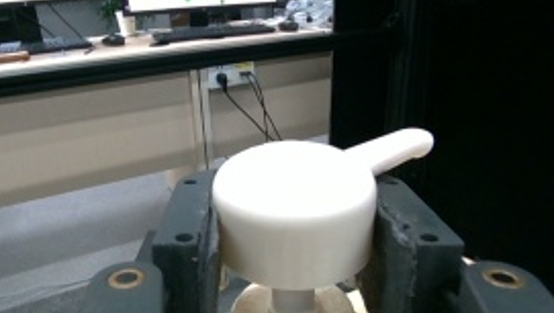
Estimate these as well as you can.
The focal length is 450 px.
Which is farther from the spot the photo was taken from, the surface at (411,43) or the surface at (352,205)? surface at (411,43)
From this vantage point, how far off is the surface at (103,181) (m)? 1.46
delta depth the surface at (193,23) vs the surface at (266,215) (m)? 1.64
